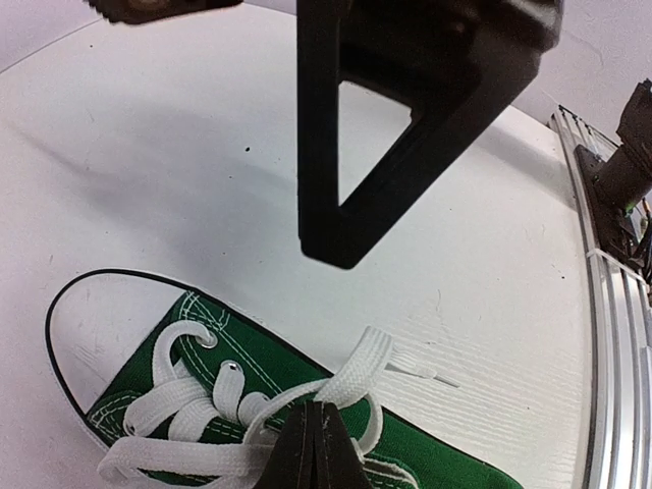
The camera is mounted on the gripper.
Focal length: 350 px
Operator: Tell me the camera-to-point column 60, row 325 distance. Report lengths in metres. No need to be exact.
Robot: 0.11 m
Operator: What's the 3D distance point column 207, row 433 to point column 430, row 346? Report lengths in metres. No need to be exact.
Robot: 0.14 m
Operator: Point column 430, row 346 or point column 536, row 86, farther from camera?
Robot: point column 536, row 86
